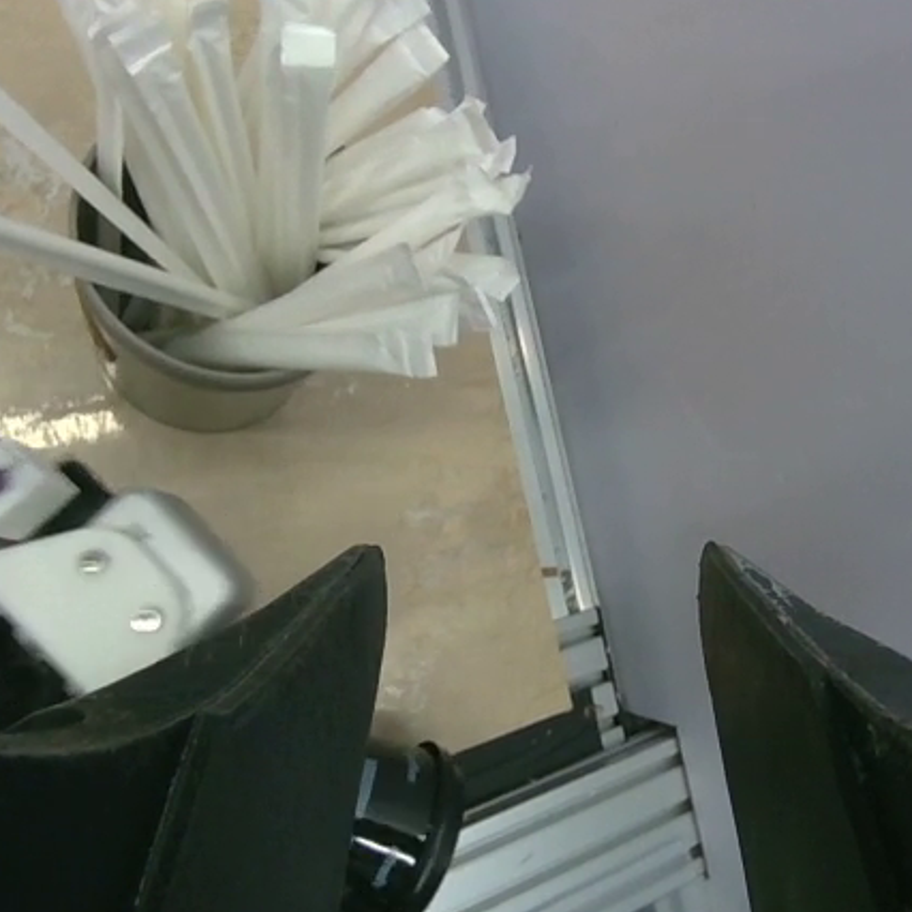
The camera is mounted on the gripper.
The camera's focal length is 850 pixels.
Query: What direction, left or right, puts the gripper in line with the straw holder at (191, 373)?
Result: left
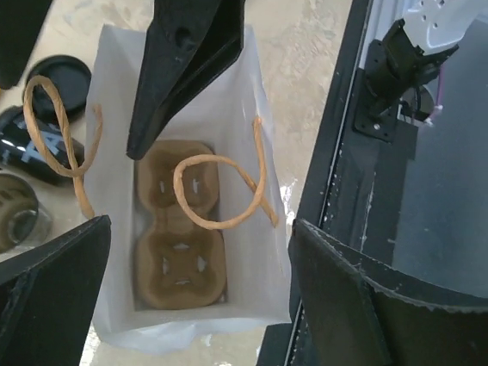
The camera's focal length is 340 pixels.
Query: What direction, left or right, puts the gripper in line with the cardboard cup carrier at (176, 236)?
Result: left
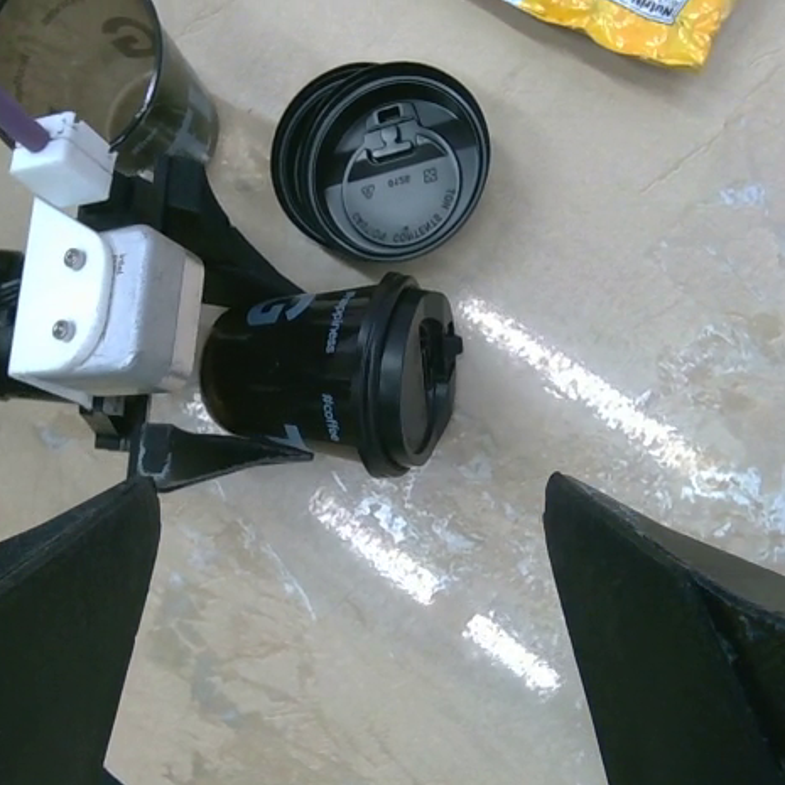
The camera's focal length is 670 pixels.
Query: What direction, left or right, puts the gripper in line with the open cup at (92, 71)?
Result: left
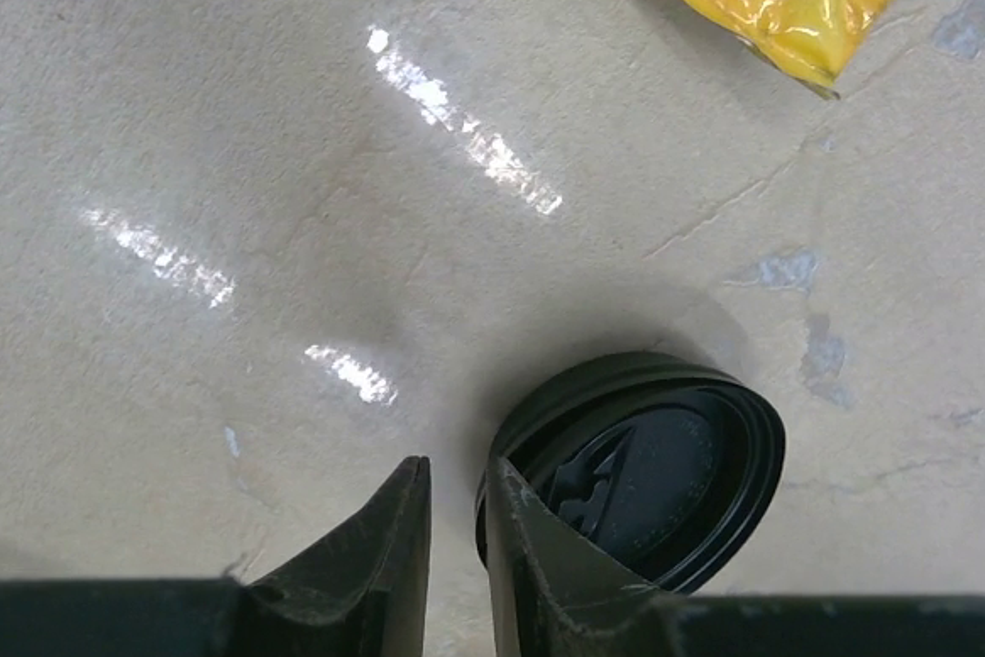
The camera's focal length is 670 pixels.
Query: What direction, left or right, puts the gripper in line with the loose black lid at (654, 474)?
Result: right
